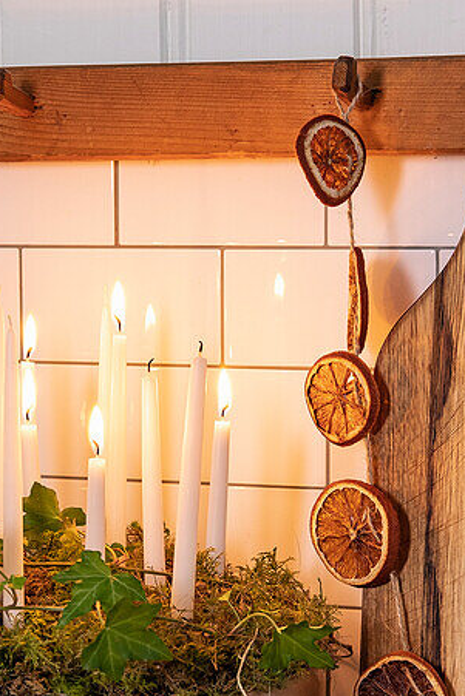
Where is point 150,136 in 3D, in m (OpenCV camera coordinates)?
(-0.06, -0.15, 1.25)

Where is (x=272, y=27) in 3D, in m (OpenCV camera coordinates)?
(0.03, -0.23, 1.25)

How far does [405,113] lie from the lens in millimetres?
1192

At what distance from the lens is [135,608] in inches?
39.7

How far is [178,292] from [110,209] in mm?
83

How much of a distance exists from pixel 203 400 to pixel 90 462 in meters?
0.09

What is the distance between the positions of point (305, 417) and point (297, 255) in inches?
4.6

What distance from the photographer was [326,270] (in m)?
1.24

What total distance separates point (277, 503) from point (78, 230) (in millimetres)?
257

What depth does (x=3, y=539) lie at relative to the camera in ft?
3.62

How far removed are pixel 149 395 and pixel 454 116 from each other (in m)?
0.29

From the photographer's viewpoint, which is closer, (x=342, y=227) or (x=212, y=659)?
(x=212, y=659)

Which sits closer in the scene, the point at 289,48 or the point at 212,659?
the point at 212,659

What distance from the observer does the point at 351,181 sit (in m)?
1.17

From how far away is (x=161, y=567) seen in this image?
1104 mm

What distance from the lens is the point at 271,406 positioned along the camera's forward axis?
4.13ft

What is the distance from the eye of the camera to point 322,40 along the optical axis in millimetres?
1241

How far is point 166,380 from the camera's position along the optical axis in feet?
4.20

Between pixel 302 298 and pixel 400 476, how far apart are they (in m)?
0.16

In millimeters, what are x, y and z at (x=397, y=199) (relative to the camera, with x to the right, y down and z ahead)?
(116, -104, 1220)
